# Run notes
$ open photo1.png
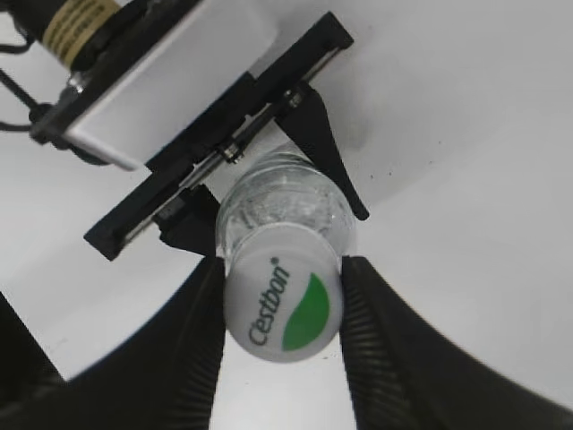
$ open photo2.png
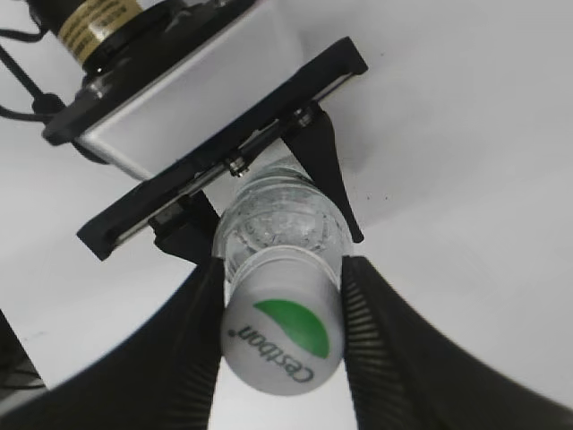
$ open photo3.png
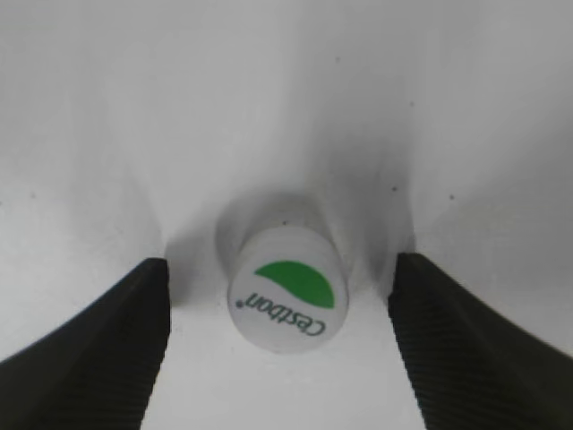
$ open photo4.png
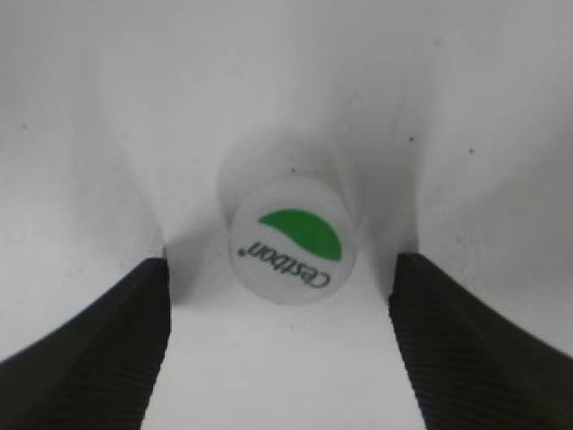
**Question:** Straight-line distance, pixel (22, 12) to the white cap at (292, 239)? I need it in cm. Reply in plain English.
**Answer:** The Euclidean distance from pixel (22, 12) to the white cap at (292, 239) measures 7.6 centimeters.

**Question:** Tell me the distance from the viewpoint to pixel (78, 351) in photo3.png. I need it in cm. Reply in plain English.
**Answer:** Pixel (78, 351) in photo3.png sits 7.6 centimeters from the camera.

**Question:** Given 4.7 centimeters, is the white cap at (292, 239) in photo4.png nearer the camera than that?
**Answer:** No

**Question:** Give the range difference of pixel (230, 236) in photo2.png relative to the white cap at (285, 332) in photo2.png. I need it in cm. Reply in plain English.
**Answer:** Pixel (230, 236) in photo2.png sits deeper in the scene than the white cap at (285, 332) in photo2.png, by 6.8 centimeters.

